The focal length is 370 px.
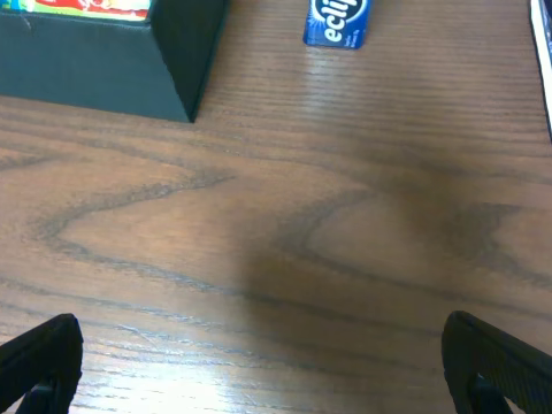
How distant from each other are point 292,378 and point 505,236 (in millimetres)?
133

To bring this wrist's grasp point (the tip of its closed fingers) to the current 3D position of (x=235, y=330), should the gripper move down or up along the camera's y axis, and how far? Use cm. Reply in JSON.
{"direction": "down", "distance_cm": 2.8}

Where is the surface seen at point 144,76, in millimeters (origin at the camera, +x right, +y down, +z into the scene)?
(-69, -68, 190)

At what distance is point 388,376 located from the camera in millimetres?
179

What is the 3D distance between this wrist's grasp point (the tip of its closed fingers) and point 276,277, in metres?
0.101

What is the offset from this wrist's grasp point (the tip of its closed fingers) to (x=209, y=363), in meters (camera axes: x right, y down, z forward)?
(-0.027, 0.043, 0.087)

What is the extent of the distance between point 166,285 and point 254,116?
0.112 metres

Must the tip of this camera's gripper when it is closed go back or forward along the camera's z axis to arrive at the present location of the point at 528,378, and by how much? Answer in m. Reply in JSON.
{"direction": "back", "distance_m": 0.029}

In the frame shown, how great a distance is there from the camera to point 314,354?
18.3 centimetres

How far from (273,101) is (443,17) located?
0.130 meters

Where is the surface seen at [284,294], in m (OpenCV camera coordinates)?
(0.004, 0.045, 0.193)

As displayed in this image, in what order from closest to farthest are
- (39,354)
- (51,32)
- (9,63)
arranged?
(39,354) → (51,32) → (9,63)

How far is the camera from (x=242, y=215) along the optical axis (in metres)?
0.207

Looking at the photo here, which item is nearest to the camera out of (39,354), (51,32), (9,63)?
(39,354)

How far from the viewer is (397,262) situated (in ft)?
0.647

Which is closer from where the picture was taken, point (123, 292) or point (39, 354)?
point (39, 354)

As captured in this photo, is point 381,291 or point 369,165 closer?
point 381,291

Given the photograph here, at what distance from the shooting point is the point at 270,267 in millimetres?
197

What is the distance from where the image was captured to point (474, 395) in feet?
0.267

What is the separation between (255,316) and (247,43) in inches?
6.86

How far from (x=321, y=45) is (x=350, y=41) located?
0.019 m

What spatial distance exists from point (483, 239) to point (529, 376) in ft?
0.494

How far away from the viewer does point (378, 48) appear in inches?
9.58

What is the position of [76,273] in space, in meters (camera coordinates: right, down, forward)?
(-0.109, 0.036, 0.197)

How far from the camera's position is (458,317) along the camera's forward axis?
92 millimetres

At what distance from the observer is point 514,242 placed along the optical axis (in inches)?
7.89

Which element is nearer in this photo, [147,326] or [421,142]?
[147,326]
